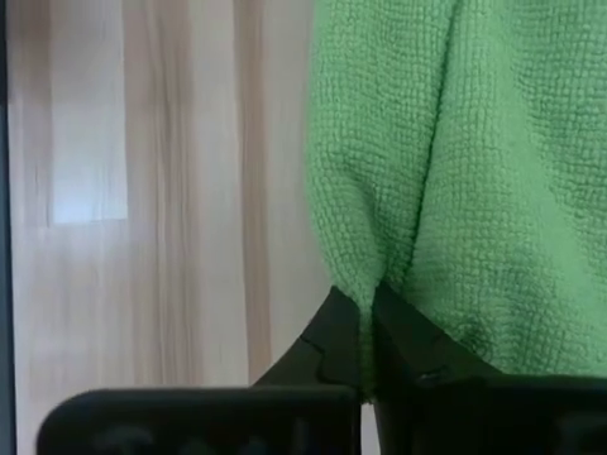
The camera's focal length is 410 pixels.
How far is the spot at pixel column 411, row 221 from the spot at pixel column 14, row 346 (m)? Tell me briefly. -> Roughly 0.155 metres.
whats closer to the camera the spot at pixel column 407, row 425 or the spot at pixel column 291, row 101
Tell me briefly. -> The spot at pixel column 407, row 425, I think.
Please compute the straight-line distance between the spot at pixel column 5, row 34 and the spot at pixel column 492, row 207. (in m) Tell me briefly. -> Straight line: 0.189 metres.
